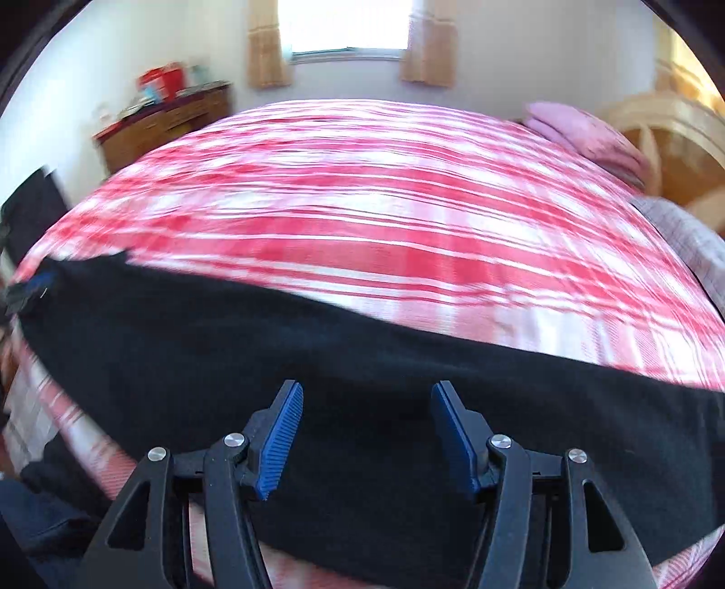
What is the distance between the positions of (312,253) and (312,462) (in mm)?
162

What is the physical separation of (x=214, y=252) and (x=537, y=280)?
28.6 cm

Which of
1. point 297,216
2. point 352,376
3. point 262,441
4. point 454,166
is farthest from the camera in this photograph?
point 454,166

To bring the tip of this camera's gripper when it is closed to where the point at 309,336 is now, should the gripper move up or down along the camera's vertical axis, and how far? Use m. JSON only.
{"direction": "up", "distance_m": 0.023}

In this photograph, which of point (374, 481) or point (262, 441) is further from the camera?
point (374, 481)

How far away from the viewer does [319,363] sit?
0.468 feet

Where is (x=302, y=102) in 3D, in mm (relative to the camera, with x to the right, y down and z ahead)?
(-300, -1002, 1028)

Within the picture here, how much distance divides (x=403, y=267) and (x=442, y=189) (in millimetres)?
180

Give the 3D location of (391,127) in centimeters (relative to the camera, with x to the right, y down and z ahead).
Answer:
(6.4, -44.6, 56.6)

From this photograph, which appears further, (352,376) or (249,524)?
(352,376)

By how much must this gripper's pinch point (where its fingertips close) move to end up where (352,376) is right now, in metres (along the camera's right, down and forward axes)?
(-0.007, -0.004, 0.006)

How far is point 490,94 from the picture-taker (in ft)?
4.621

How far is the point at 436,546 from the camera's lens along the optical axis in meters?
0.083

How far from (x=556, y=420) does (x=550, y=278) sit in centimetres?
13.3

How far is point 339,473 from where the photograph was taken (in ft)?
0.357

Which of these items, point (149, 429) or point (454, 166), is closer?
point (149, 429)

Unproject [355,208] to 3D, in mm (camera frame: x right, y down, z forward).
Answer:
(-10, -108, 276)

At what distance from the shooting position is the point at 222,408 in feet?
0.427

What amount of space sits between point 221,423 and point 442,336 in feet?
0.430

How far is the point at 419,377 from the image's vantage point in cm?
13.3

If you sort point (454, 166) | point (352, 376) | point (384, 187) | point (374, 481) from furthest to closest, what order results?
point (454, 166)
point (384, 187)
point (352, 376)
point (374, 481)

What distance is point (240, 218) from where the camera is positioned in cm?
27.5

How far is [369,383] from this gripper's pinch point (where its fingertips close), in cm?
0.4

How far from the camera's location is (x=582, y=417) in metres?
0.104

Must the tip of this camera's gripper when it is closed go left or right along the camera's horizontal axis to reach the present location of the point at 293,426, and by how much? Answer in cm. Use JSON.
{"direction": "left", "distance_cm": 2.9}

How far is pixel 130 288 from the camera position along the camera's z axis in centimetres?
18.5

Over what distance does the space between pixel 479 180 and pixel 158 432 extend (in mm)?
460
